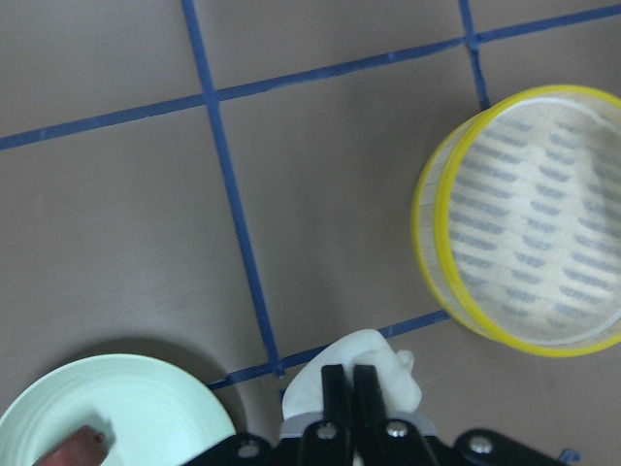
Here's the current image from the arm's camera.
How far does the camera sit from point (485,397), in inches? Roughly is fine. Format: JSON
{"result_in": 17}

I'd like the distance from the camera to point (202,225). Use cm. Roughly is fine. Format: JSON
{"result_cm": 39}

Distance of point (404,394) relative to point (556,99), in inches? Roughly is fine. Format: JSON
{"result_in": 12}

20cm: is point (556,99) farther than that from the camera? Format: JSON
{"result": true}

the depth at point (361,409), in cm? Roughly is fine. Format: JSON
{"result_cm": 13}

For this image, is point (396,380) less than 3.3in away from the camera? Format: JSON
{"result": false}

